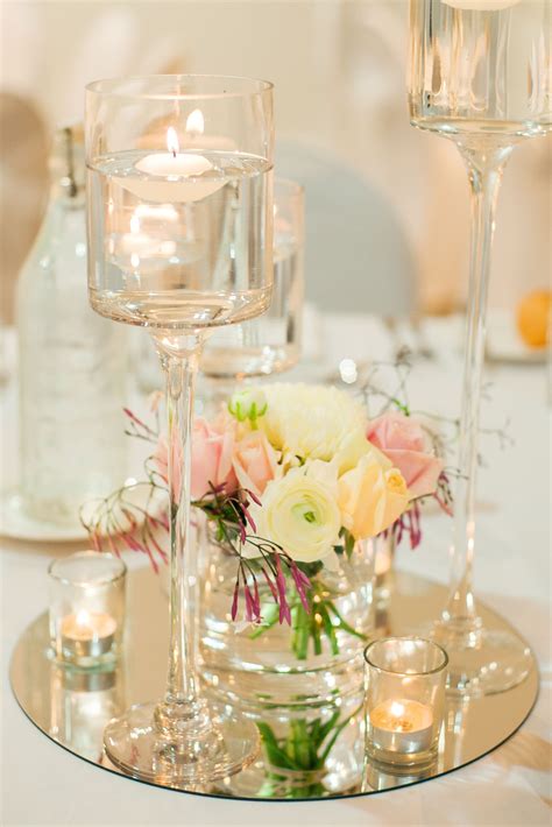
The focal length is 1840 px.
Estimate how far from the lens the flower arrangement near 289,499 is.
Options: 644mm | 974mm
974mm
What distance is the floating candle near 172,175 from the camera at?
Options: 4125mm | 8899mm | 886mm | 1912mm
886mm
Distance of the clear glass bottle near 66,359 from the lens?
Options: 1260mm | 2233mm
1260mm
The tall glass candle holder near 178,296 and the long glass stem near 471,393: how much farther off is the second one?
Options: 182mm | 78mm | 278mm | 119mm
182mm
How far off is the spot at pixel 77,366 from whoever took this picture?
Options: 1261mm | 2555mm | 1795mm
1261mm
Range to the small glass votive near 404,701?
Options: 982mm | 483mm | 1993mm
982mm
